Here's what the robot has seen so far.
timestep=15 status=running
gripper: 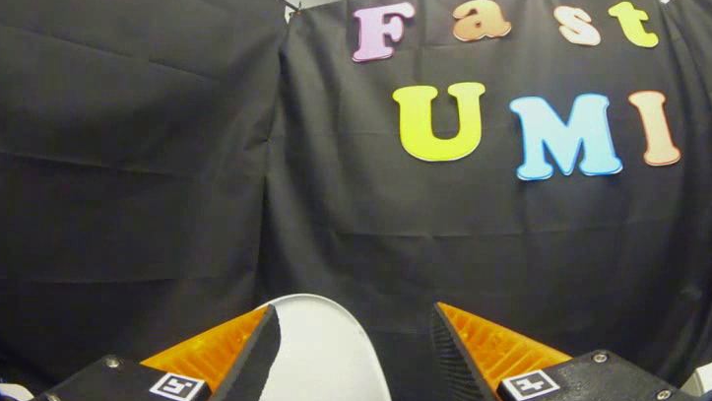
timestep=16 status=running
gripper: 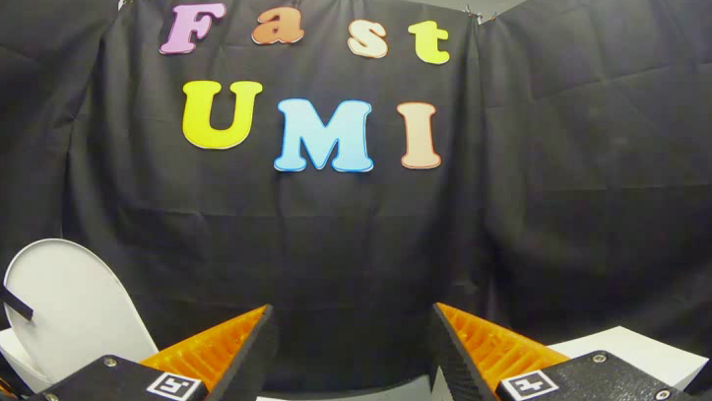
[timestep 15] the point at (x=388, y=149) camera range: 43 in
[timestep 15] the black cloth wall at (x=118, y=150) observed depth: 27 in
